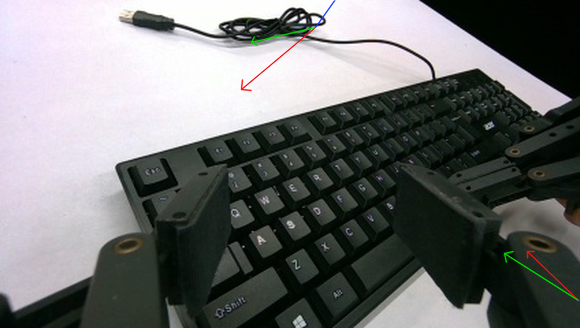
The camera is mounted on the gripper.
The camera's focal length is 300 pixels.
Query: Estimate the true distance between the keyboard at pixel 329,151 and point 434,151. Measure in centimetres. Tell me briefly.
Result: Close to 9.4 cm.
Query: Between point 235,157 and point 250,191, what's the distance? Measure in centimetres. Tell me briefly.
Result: approx 2.7 cm
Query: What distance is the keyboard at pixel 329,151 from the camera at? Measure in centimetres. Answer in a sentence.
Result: It's roughly 20.1 cm from the lens.
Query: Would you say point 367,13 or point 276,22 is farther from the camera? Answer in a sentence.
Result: Point 367,13 is farther.
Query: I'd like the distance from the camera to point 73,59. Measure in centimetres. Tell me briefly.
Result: About 22.0 cm from the camera.
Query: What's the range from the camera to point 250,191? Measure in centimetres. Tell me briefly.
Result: 16.5 cm from the camera.
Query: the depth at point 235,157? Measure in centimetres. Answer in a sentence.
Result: I'd say 18.0 cm.
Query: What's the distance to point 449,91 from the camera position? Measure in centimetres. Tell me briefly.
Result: Roughly 31.4 cm.
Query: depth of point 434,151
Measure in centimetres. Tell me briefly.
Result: Depth: 23.5 cm.
